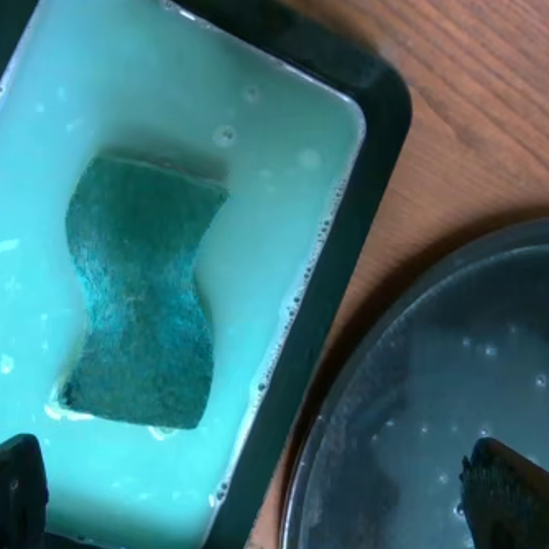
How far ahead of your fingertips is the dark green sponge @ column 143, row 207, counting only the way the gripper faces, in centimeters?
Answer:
15.0 cm
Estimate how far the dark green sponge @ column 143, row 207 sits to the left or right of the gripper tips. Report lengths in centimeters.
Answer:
left: 4.8 cm
